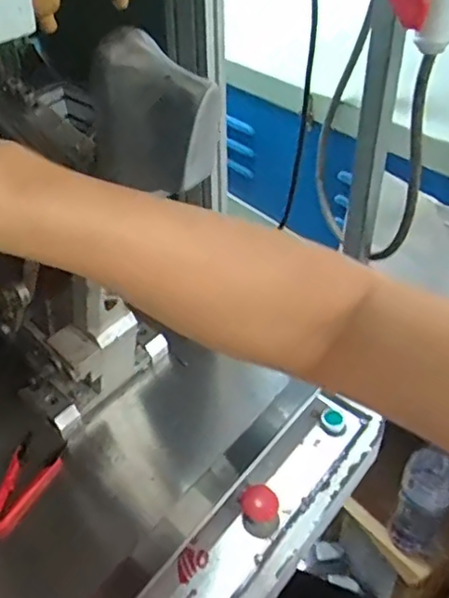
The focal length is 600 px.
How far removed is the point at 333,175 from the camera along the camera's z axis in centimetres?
98.9

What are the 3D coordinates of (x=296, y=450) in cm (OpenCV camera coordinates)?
(8.4, 17.7, 74.7)

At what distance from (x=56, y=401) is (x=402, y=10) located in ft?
1.91

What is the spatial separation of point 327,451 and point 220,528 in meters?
0.16

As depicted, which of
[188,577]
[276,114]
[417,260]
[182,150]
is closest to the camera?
[182,150]

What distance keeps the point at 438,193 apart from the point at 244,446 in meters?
0.44

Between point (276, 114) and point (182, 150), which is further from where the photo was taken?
point (276, 114)

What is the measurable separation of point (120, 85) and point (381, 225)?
581 mm

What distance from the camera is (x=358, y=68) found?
2.740 ft

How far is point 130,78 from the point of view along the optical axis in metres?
0.40

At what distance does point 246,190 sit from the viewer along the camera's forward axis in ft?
3.88

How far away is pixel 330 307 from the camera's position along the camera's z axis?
34.0 centimetres

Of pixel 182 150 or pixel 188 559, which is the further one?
pixel 188 559

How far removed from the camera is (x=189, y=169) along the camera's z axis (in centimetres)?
42.5

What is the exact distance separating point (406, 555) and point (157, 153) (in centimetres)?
107.3

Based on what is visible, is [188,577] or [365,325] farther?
[188,577]

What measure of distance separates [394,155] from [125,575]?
67.0 cm

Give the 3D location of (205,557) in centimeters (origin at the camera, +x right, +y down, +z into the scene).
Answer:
(-2.0, 25.9, 64.6)

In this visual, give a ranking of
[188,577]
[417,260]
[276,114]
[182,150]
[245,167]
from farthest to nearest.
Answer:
[245,167] → [276,114] → [417,260] → [188,577] → [182,150]

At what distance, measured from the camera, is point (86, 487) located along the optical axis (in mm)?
879

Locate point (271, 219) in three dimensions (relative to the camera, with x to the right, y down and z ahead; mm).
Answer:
(94, -161, 1192)

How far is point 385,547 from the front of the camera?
1250mm

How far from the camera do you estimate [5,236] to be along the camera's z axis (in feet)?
0.82
